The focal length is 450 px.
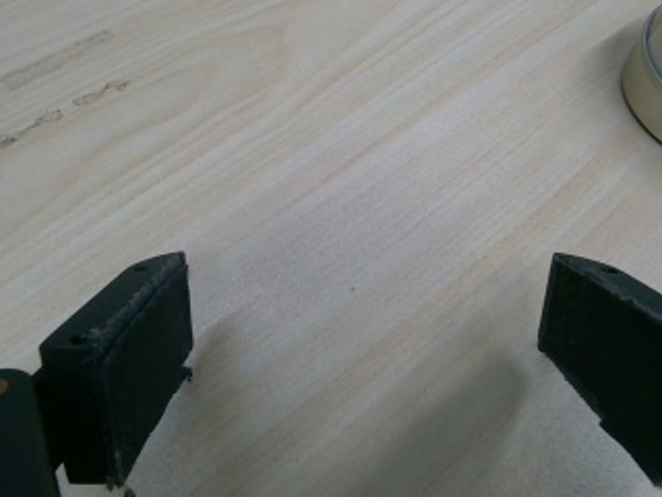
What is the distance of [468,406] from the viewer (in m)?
0.104

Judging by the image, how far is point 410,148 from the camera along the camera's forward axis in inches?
5.47

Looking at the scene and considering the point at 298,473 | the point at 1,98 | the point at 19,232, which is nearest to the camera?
the point at 298,473

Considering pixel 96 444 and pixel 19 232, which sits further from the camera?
pixel 19 232

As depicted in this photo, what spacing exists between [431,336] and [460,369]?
1.0 cm

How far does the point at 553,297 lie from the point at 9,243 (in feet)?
0.450

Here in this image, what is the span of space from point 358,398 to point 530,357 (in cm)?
4.3

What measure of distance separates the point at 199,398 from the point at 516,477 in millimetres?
73

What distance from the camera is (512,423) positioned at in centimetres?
10.3

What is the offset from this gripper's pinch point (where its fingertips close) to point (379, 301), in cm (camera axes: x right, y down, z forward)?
(0.4, 0.6, 0.2)

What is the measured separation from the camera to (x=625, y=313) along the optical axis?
0.235 feet

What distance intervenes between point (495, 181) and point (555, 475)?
0.257 feet

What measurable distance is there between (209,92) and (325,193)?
0.056 meters

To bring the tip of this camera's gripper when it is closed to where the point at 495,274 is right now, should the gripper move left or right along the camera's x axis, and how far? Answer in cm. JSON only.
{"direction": "right", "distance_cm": 3.5}

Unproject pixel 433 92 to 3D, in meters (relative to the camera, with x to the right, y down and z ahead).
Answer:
(0.034, -0.052, 0.150)

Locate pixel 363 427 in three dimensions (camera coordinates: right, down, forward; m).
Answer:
(0.007, 0.041, 0.102)

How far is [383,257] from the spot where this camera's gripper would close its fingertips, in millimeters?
11

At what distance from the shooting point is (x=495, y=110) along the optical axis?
0.146 metres

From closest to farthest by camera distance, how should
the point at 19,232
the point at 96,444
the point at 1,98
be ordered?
the point at 96,444 → the point at 19,232 → the point at 1,98

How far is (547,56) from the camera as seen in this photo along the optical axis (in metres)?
0.158

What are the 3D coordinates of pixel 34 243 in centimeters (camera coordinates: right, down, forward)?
(-8.2, -0.1, 12.2)

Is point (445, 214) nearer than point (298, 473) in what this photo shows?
No

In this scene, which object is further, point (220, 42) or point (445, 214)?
point (220, 42)

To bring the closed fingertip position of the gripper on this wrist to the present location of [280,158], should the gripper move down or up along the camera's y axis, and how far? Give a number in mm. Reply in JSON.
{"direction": "up", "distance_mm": 35}

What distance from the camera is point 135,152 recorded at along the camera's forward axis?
0.449 ft

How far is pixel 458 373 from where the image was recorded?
108mm

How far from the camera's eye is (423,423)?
0.103 meters
